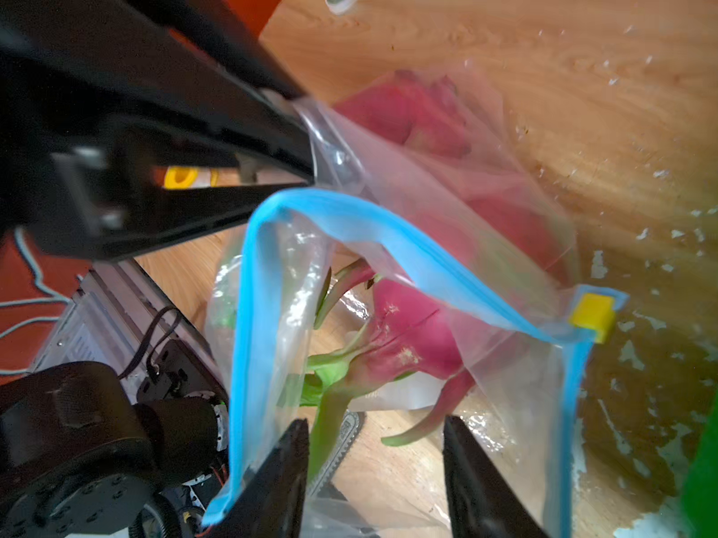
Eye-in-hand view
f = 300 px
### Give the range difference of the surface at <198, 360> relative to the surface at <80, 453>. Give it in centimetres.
15.5 centimeters

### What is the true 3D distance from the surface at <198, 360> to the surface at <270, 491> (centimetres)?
30.0 centimeters

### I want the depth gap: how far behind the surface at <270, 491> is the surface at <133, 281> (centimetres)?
34.0 centimeters

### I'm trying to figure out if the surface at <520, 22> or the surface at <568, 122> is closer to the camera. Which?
the surface at <568, 122>

